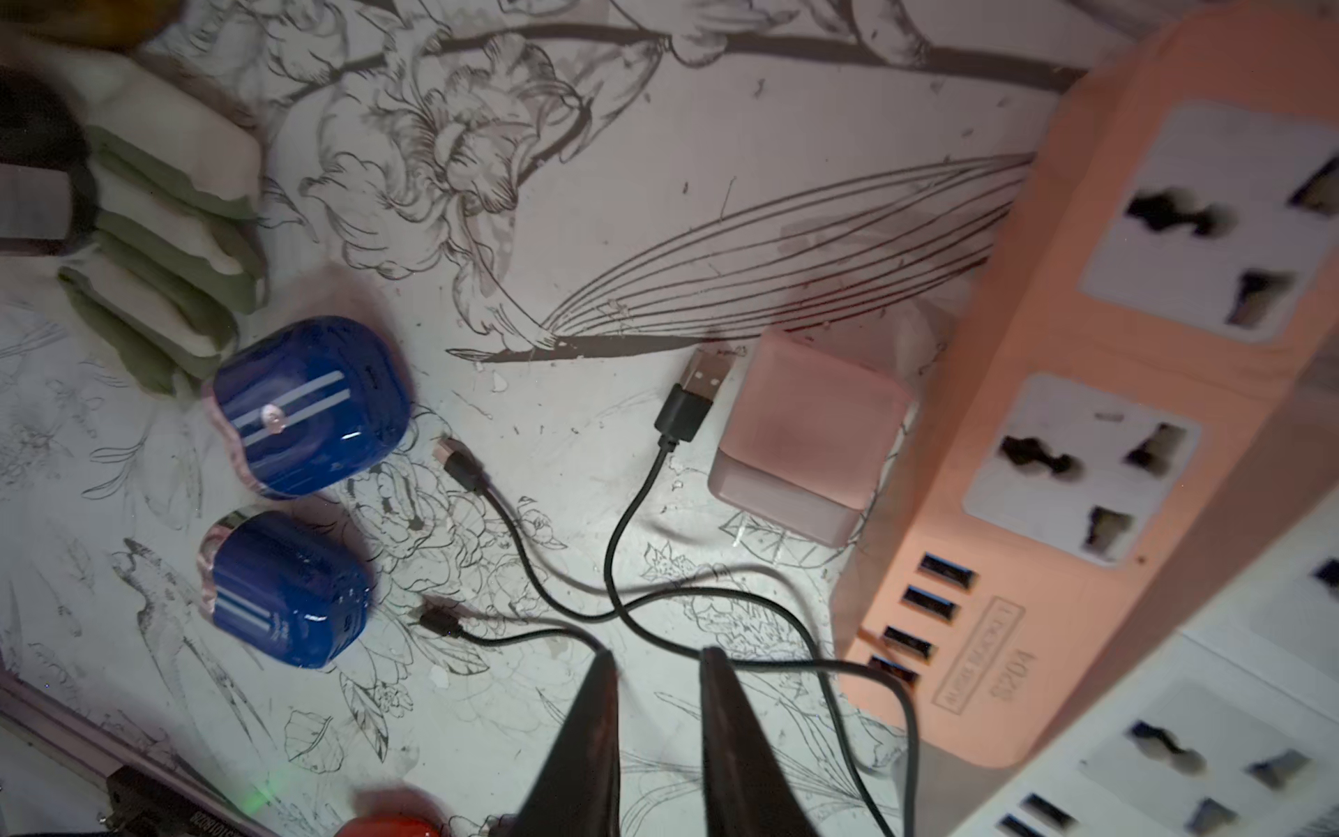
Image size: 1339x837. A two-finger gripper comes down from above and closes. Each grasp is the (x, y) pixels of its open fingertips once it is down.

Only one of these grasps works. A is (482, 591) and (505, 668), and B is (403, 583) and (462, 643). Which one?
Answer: A

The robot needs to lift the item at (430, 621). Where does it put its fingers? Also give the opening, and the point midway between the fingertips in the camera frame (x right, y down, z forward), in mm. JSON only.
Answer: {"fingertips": [[490, 601], [500, 658]], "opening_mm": 27, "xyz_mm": [-70, 89, 204]}

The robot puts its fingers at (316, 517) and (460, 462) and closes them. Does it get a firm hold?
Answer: No

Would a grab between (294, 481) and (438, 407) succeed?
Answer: Yes

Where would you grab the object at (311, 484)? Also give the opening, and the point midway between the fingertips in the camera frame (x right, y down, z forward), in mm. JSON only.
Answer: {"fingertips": [[292, 303], [387, 492]], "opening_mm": 78, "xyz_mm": [-127, -4, 189]}

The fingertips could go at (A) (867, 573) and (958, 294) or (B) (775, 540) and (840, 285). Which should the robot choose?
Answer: B

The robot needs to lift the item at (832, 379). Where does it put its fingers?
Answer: [[746, 548], [875, 269]]

